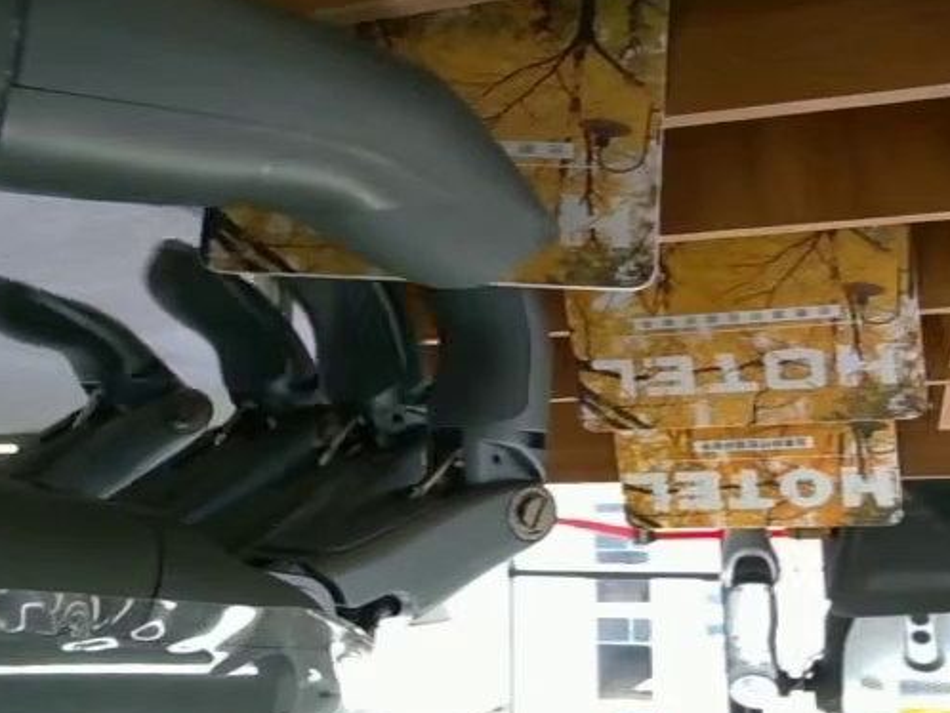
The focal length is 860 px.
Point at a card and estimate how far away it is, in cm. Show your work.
Location: (765, 336)
Opposite edges: (573, 347), (919, 320)
Apparent size = √((919 - 573)² + (347 - 320)²) = 347 px
True size ≈ 6.4 cm
Depth = focal length × true size / apparent size = 860 × 6.4 / 347 = 15.9 cm
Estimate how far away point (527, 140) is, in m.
0.131
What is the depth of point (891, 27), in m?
0.123
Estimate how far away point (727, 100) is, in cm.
12.9
